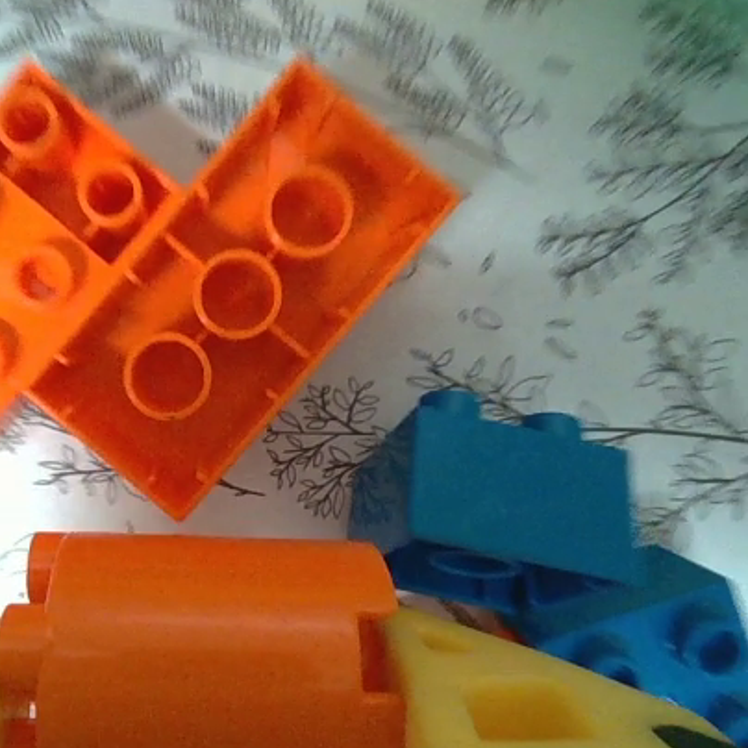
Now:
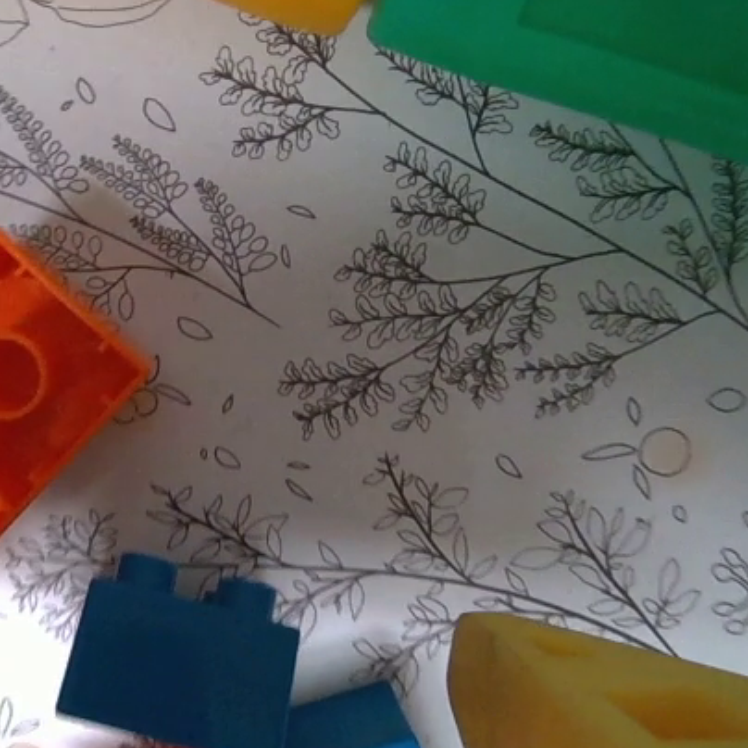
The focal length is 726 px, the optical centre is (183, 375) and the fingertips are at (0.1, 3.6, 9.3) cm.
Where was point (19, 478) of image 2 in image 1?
[319, 321]
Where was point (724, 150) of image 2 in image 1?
out of view
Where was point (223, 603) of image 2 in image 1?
[539, 427]
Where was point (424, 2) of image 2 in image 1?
out of view
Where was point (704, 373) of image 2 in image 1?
out of view
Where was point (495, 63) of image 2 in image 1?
out of view
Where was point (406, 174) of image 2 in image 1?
[662, 22]
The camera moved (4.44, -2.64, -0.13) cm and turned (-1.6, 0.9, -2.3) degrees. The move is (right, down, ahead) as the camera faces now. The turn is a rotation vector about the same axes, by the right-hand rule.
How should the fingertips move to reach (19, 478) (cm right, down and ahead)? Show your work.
In image 1: (319, 321)
Lens distortion: small
Corrected for the turn = (319, 321) rotated by (1.6, -0.9, 2.3) degrees = (310, 306)
Parallax in x = 310 - 19 = 291 px
Pixels from centre = 310 - 183 = 127 px
Depth = (focal length · move right - pixels from centre · move ahead) / parallax = (726 · 4.44 - 127 · (-0.13)) / 291 = (3223.44 - (-16.51)) / 291 = 3239.95 / 291 = 11.1 cm
Right of the camera = (x - centre x) · depth / focal length = (19 - 183) · 11.1 / 726 = -2.5 cm
Down from the camera = (y - centre y) · depth / focal length = (478 - 375) · 11.1 / 726 = 1.6 cm
From the fingertips = (right, down, depth) - fingertips = (-2.5, 1.6, 11.1) - (0.1, 3.6, 9.3) = (-2.6, -2.0, 1.8) cm
Between the fingers? no
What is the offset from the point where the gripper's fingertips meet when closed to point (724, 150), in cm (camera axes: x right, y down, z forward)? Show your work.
In image 1: out of view, so can't triangulate
Depth ≈ 9.6 cm
Right of the camera ≈ 7.3 cm
Down from the camera ≈ -3.0 cm
From the fingertips = (right, down, depth) - fingertips = (7.3, -3.0, 9.6) - (0.1, 3.6, 9.3) = (7.2, -6.6, 0.3) cm
Between the fingers? no
